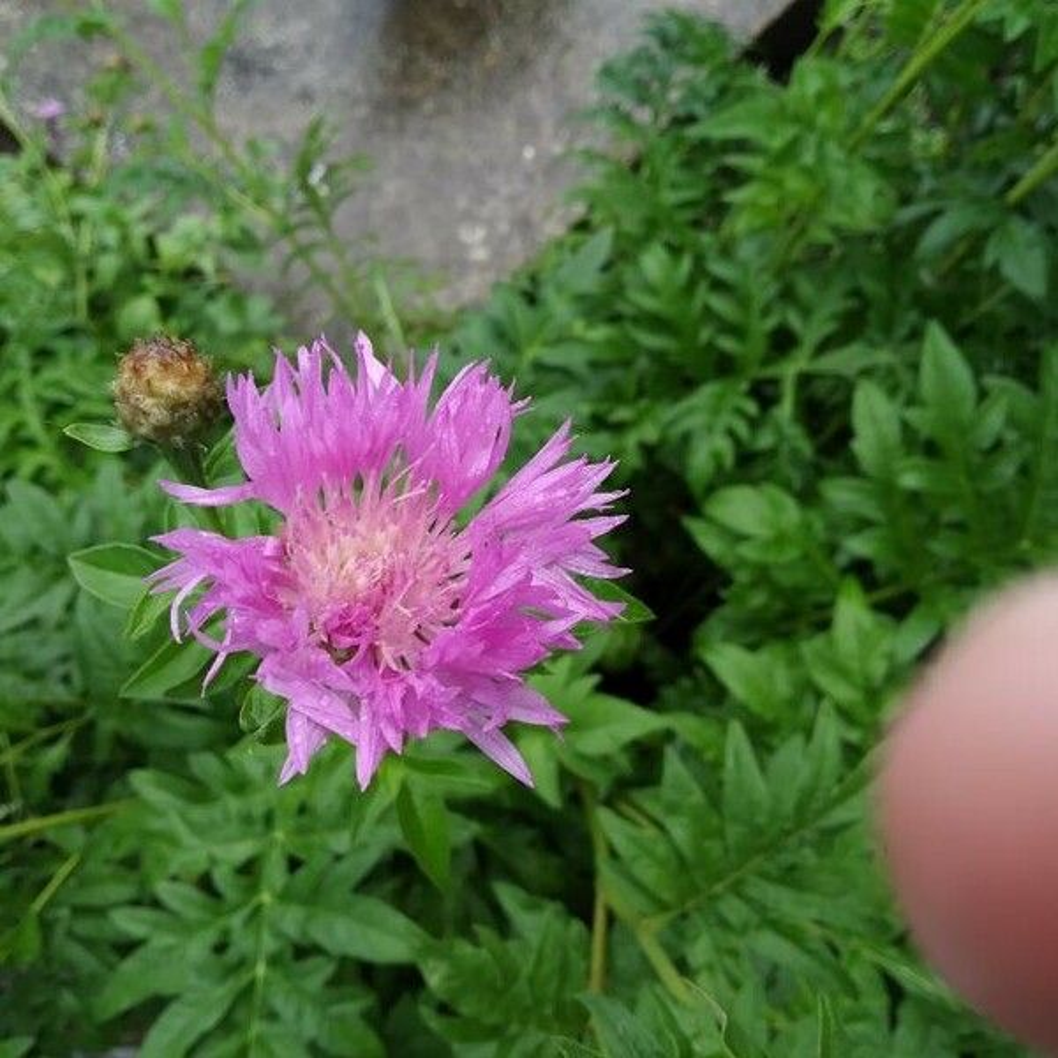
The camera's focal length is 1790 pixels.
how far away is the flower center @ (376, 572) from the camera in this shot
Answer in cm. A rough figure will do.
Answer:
Close to 23 centimetres.
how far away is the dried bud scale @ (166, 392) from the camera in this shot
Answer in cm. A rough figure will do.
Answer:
Close to 23 centimetres.
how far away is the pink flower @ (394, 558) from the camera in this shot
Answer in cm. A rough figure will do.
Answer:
Close to 24 centimetres.
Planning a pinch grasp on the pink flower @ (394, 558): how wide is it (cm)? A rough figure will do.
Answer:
About 6 centimetres across.
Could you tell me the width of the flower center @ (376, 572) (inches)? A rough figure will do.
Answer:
1 inch, roughly.
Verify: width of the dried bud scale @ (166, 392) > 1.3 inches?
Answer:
No
